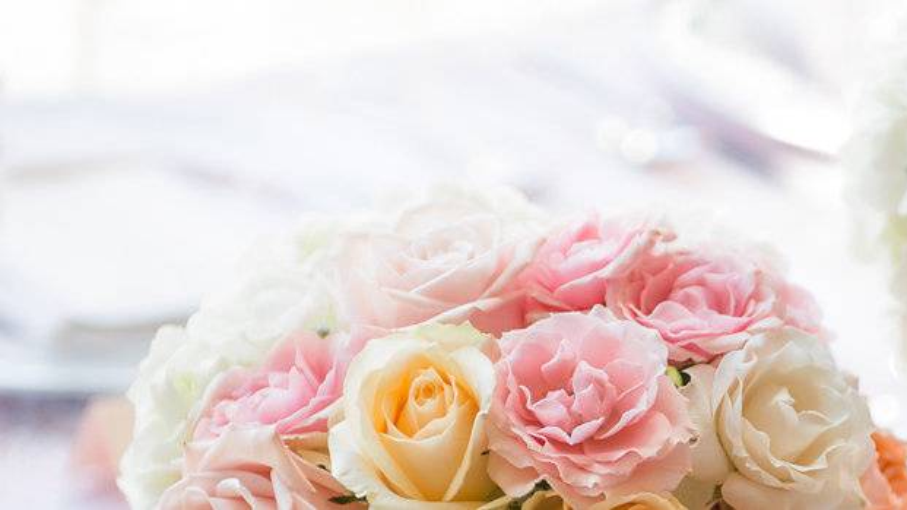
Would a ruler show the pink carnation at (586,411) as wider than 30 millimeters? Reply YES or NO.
YES
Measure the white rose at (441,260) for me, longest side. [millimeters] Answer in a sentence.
At full length, the white rose at (441,260) measures close to 70 millimeters.
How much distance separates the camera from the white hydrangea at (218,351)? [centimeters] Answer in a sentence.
The depth of the white hydrangea at (218,351) is 86.4 centimeters.
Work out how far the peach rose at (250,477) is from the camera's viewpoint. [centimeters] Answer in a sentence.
From the lens, the peach rose at (250,477) is about 80.9 centimeters away.
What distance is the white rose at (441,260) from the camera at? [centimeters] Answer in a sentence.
Along the camera's viewing axis, the white rose at (441,260) is 85.4 centimeters out.
